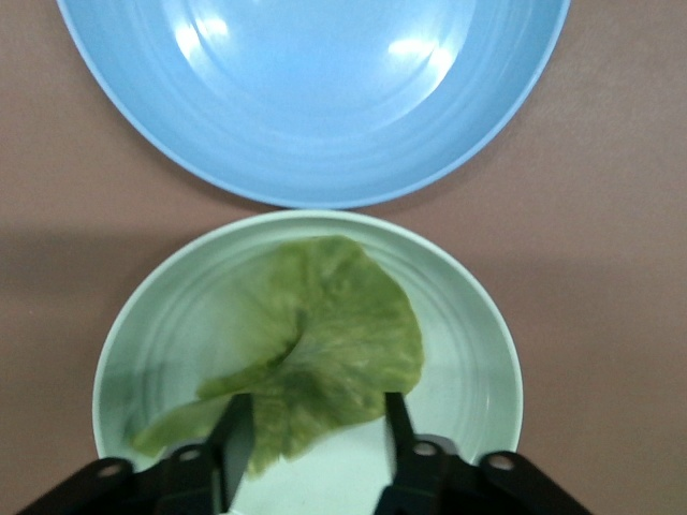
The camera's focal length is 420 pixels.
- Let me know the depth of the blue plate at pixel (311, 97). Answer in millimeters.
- roughly 184 millimeters
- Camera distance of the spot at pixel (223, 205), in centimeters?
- roughly 19.6 centimeters
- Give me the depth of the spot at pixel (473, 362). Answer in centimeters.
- roughly 19.5 centimeters
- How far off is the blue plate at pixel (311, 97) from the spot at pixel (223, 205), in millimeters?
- roughly 64 millimeters
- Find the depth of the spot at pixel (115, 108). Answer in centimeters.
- roughly 18.6 centimeters
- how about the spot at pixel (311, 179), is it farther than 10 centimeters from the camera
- yes
